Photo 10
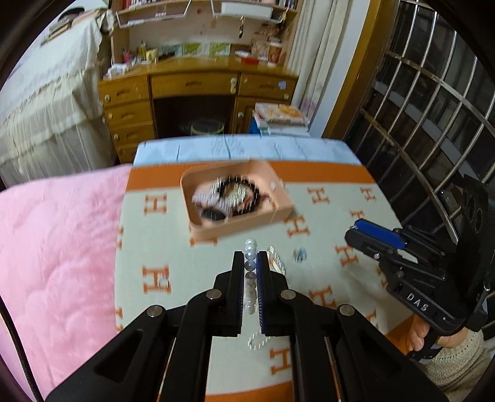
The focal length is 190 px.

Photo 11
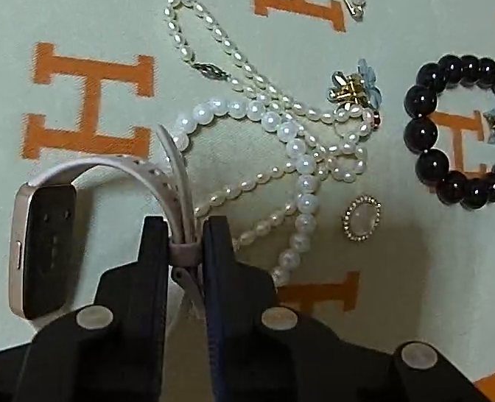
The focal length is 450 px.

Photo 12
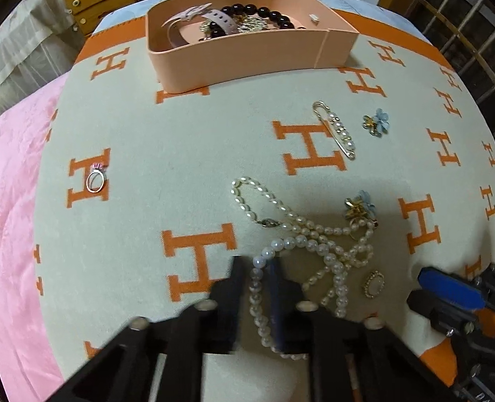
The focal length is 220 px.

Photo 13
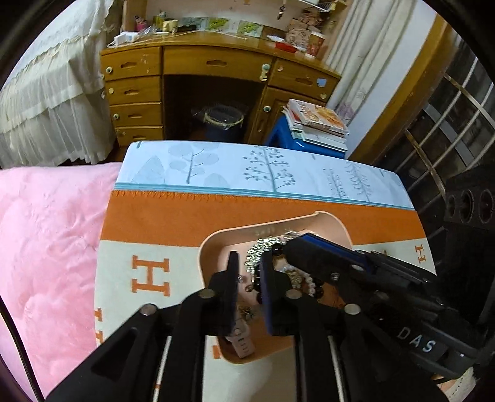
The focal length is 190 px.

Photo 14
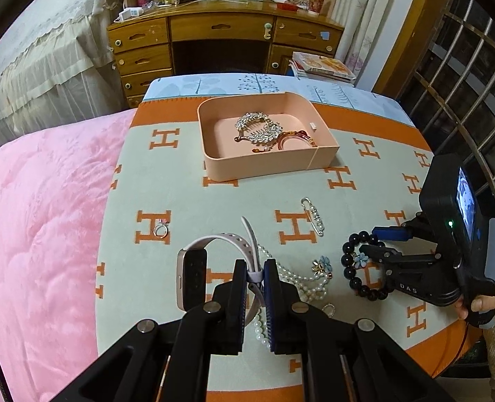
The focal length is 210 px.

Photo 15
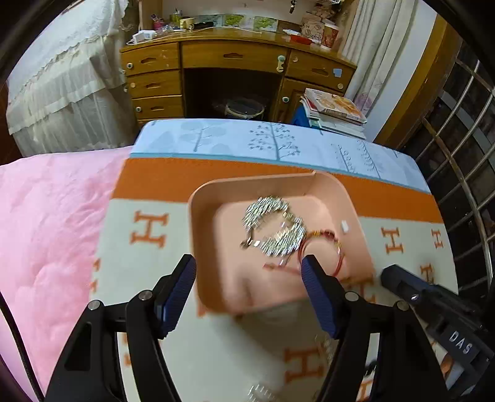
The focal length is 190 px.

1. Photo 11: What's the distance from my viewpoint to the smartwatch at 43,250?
13.3 cm
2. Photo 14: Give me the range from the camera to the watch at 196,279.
12.8 cm
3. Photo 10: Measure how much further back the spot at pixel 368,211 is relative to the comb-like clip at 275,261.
10.0 cm
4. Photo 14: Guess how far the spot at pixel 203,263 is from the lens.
13.4 cm
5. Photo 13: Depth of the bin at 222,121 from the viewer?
102.8 cm
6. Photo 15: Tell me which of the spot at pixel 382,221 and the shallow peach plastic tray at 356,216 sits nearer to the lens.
the shallow peach plastic tray at 356,216
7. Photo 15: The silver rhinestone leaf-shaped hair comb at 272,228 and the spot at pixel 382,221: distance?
18.9 cm
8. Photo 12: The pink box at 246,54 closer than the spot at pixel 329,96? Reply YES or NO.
YES
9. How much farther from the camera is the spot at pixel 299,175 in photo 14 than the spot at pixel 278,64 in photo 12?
13.2 cm
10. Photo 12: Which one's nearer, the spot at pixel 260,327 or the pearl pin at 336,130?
the spot at pixel 260,327
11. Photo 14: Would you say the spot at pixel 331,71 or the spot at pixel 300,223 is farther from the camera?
the spot at pixel 331,71
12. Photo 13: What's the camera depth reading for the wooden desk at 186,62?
62.2 cm
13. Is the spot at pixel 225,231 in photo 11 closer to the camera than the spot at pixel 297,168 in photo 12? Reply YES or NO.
YES
